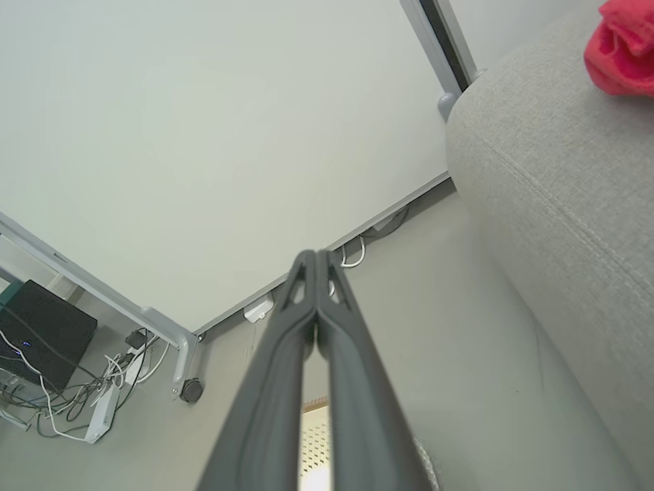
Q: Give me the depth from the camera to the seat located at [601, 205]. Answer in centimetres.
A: 21.2 centimetres
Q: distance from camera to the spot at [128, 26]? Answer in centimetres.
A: 55.7 centimetres
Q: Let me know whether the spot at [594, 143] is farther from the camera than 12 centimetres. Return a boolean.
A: true
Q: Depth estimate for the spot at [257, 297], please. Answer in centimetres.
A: 96.1 centimetres
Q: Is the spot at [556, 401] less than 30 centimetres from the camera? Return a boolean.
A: false
